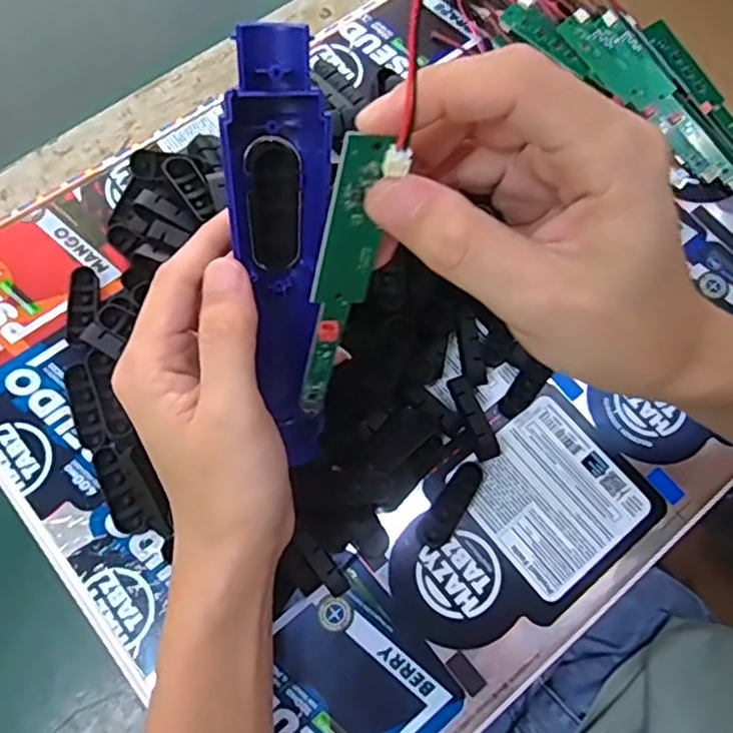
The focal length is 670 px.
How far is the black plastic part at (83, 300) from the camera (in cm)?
37.2
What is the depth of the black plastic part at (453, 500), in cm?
35.1
